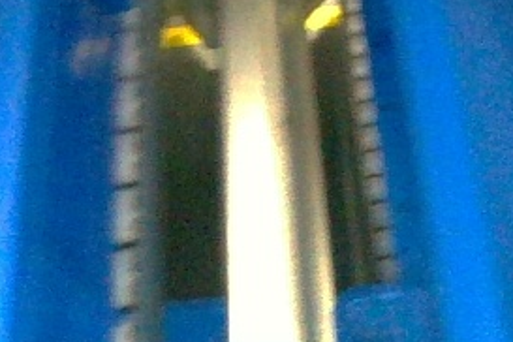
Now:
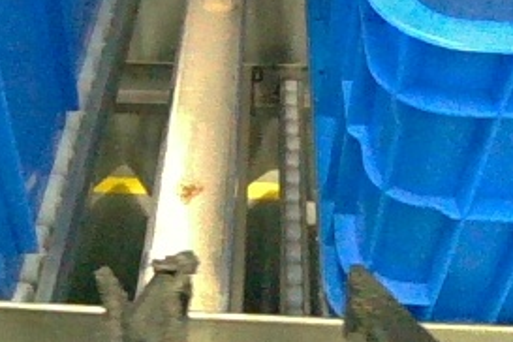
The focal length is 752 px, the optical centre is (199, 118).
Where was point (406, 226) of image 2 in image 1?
out of view
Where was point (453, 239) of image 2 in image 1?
out of view
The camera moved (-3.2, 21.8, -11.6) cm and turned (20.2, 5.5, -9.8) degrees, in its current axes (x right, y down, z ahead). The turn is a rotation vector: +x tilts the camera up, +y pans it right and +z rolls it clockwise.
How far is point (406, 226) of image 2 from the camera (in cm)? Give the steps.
In image 1: out of view, so can't triangulate
Estimated depth ~ 28.5 cm
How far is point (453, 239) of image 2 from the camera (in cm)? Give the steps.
In image 1: out of view, so can't triangulate
Estimated depth ~ 27.5 cm
